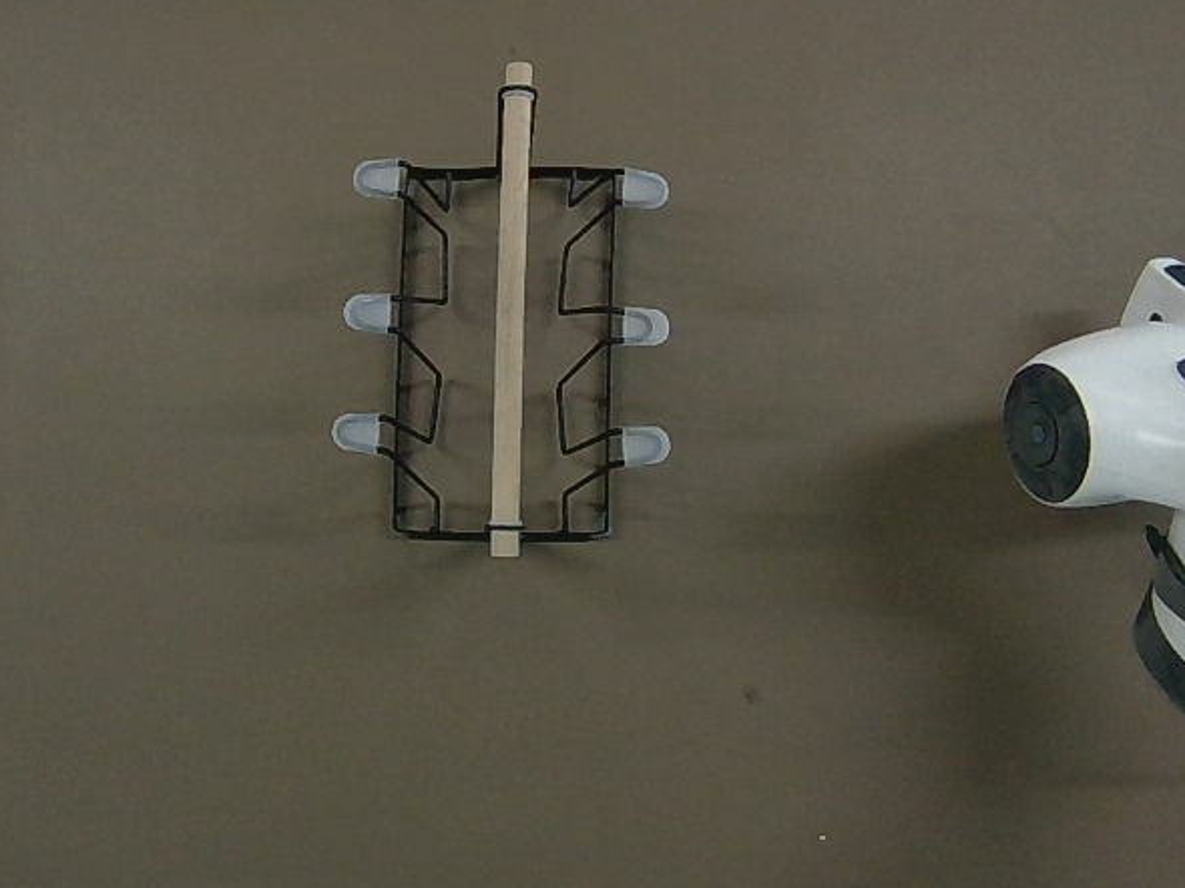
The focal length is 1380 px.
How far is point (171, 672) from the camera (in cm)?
83.7
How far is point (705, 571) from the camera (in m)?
0.843
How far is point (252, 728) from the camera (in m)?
0.835
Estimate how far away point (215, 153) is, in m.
0.878
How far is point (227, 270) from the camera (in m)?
0.867
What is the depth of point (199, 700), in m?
0.837
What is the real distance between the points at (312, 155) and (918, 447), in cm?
42.0
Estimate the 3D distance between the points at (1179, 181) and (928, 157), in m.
0.159
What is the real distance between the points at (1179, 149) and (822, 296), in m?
0.250
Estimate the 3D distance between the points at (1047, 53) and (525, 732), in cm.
54.1
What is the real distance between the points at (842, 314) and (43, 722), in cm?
54.9
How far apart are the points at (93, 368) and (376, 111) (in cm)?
24.0
